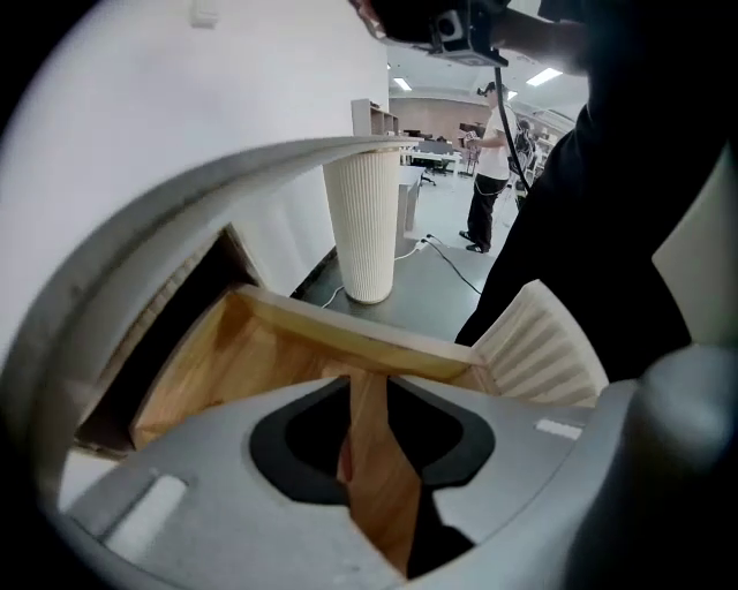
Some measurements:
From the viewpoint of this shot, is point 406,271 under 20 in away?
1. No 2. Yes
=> 1. No
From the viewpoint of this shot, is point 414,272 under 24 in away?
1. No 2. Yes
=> 1. No
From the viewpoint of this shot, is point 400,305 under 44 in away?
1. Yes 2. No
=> 1. Yes
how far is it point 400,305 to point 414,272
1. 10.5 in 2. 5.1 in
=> 1. 10.5 in
